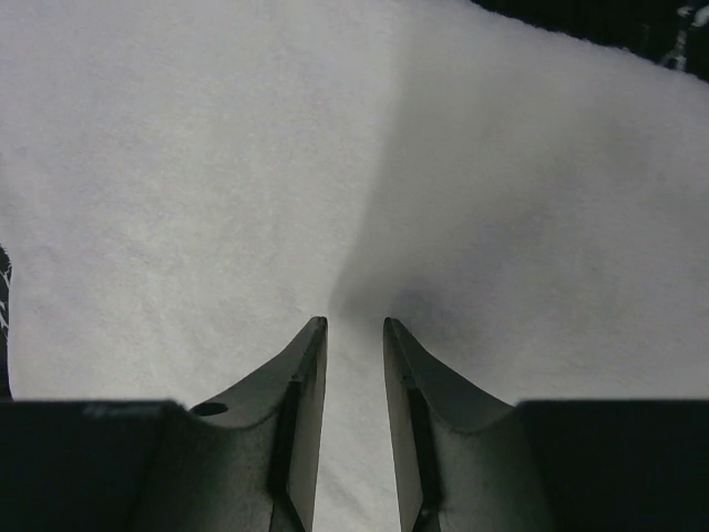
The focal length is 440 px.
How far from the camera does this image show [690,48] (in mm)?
101

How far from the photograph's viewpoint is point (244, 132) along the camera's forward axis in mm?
158

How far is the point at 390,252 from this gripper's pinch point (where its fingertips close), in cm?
2.9

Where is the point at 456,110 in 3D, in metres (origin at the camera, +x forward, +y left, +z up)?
(0.127, -0.029, 0.047)

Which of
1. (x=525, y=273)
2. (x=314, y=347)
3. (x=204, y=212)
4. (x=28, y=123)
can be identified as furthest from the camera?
(x=28, y=123)

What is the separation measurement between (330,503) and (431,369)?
14.6cm

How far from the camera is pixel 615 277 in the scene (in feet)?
0.41

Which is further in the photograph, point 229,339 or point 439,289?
point 229,339

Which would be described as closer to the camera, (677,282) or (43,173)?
(677,282)

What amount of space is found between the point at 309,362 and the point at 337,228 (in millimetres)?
66

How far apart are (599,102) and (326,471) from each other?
0.18 metres

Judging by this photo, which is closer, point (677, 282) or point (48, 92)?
point (677, 282)

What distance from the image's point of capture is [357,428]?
18.4 cm

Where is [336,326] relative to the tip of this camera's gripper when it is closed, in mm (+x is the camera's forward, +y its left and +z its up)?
(21, 7, -2)

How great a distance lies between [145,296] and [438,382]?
0.17 metres

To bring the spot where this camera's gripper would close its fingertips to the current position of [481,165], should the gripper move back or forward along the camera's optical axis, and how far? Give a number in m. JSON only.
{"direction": "back", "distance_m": 0.020}

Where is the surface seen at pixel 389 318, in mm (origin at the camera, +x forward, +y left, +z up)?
(155, -11, -17)

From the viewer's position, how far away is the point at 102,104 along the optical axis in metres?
0.18

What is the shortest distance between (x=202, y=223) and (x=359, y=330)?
0.263 feet

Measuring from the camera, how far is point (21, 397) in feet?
1.01

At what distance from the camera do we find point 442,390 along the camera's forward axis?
0.276 ft

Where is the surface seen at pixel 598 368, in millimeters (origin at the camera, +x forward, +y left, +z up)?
(134, -75, -30)

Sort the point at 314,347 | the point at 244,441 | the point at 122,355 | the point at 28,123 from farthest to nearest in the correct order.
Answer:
the point at 122,355 → the point at 28,123 → the point at 314,347 → the point at 244,441

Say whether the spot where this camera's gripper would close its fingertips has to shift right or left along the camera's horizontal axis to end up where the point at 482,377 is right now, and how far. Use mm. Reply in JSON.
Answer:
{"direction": "right", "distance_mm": 45}

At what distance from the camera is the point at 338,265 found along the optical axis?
6.32 inches

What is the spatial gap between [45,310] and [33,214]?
2.43 inches

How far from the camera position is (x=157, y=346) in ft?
0.73
